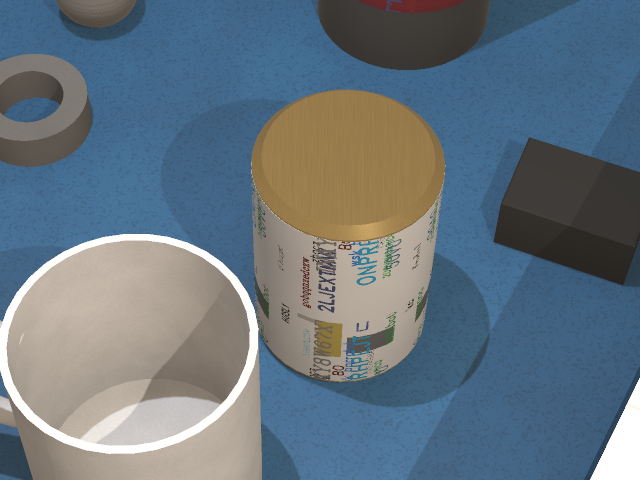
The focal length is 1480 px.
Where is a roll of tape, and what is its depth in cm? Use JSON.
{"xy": [49, 130], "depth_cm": 68.5}
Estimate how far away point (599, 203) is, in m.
0.651
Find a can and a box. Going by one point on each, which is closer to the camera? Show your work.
Can: at (344, 232), depth ≈ 54.3 cm
Box: at (572, 211), depth ≈ 64.8 cm
Compare the depths: 54.3 < 64.8
Answer: can
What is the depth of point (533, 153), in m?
0.667
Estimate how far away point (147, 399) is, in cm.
61.9
